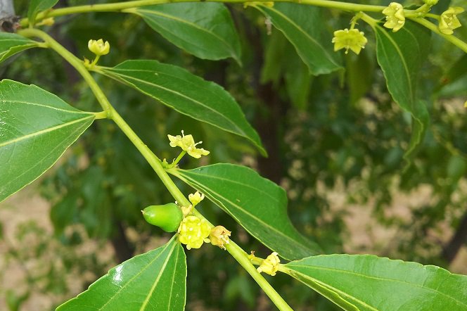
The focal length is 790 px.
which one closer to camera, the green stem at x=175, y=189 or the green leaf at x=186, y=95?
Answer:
Between the green stem at x=175, y=189 and the green leaf at x=186, y=95, the lens is nearest to the green stem.
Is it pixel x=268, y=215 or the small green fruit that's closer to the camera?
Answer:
In the depth comparison of pixel x=268, y=215 and the small green fruit, the closer one is the small green fruit.
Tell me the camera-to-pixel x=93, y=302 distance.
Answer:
Along the camera's viewing axis, pixel x=93, y=302 is 118 mm out.
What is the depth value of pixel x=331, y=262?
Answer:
Pixel x=331, y=262 is at a depth of 120 mm.
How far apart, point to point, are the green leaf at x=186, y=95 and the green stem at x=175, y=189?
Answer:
The actual distance between the green leaf at x=186, y=95 and the green stem at x=175, y=189 is close to 31 mm.
